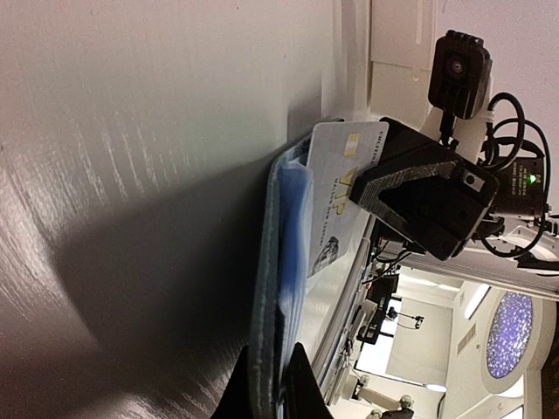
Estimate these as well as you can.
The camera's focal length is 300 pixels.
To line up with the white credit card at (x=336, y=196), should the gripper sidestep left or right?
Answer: right
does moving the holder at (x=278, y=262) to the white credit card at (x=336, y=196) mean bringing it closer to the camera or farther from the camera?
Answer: farther
